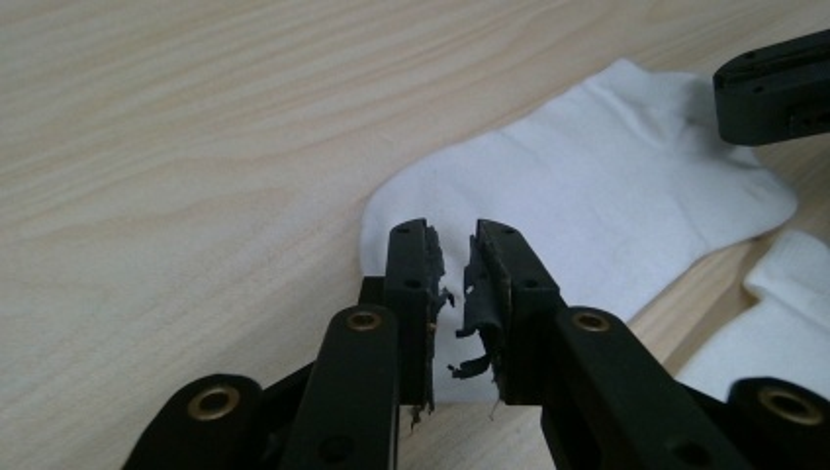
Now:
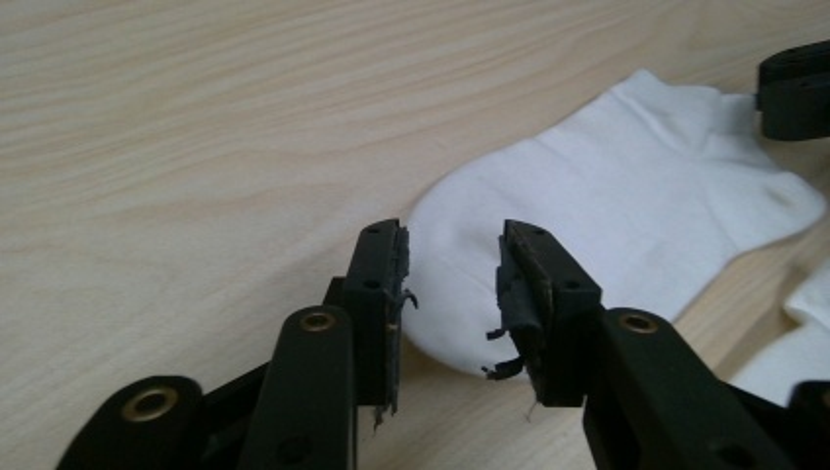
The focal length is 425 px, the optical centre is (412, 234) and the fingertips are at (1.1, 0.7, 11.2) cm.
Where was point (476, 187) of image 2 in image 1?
[432, 182]
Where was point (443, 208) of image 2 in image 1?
[396, 206]
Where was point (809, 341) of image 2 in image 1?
[765, 318]
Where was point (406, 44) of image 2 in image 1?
[350, 36]
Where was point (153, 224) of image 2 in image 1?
[84, 244]
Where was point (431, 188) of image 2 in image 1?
[381, 187]
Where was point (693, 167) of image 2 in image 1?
[667, 161]
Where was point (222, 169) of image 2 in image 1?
[156, 181]
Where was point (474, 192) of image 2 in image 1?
[429, 188]
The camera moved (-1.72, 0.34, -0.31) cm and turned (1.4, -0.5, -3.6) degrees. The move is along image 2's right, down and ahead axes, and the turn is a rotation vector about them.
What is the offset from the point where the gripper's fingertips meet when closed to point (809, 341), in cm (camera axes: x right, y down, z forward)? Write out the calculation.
Same point in image 1: (765, 318)
Lens distortion: small
Without the rotation = (765, 318) rotated by (-1.4, 0.5, 3.6) degrees = (767, 352)
Parallax in x = 767 - 809 = -42 px
Pixels from centre = 767 - 412 = 355 px
Depth = (focal length · move right - pixels from centre · move ahead) / parallax = (425 · (-1.72) - 355 · (-0.31)) / (-42) = (-731 - (-110.05)) / (-42) = -620.95 / (-42) = 14.8 cm
Right of the camera = (x - centre x) · depth / focal length = (809 - 412) · 14.8 / 425 = 13.8 cm
Down from the camera = (y - centre y) · depth / focal length = (341 - 234) · 14.8 / 425 = 3.7 cm
Offset = (right, down, depth) - fingertips = (13.8, 3.7, 14.8) - (1.1, 0.7, 11.2) = (12.7, 3.0, 3.6) cm
Would closing now pinch that exact spot? no
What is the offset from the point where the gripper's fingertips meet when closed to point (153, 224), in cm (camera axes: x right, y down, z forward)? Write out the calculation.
Same point in image 1: (84, 244)
Lens distortion: small
Without the rotation = (84, 244) rotated by (-1.4, 0.5, 3.6) degrees = (89, 234)
Parallax in x = 89 - 153 = -64 px
Pixels from centre = 89 - 412 = -323 px
Depth = (focal length · move right - pixels from centre · move ahead) / parallax = (425 · (-1.72) - (-323) · (-0.31)) / (-64) = (-731 - 100.13) / (-64) = -831.13 / (-64) = 13.0 cm
Right of the camera = (x - centre x) · depth / focal length = (153 - 412) · 13.0 / 425 = -7.9 cm
Down from the camera = (y - centre y) · depth / focal length = (224 - 234) · 13.0 / 425 = -0.3 cm
Offset = (right, down, depth) - fingertips = (-7.9, -0.3, 13.0) - (1.1, 0.7, 11.2) = (-9.0, -1.0, 1.8) cm
Would closing now pinch that exact spot? no
